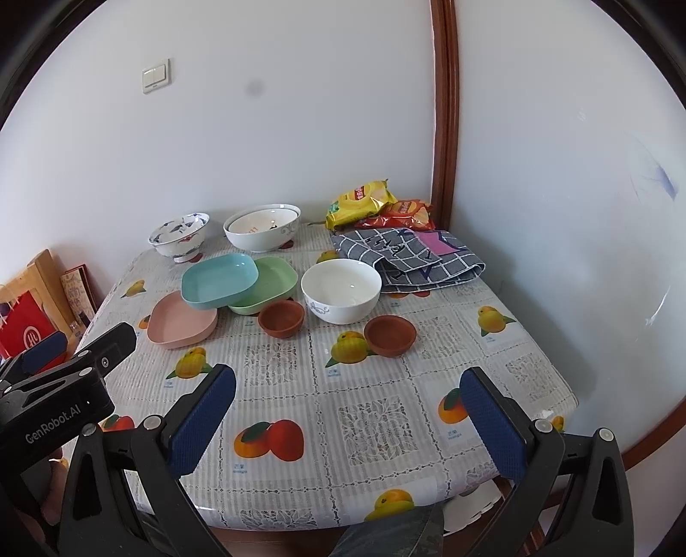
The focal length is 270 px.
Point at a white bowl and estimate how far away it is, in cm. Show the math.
Pixel: (341, 291)
Edges: (302, 291), (380, 291)
Apparent span = 380 − 302 = 78 px
True span ≈ 11.7 cm
Distance = focal length × true span ÷ apparent span = 270 × 11.7 ÷ 78 = 40.5 cm
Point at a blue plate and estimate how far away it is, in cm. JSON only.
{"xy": [218, 281], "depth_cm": 45.2}
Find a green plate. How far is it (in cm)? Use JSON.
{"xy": [277, 281], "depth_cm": 50.2}
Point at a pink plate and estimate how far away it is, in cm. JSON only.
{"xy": [175, 325], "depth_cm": 40.0}
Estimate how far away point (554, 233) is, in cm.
40.6
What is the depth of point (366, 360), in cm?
35.6
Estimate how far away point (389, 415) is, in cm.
28.8
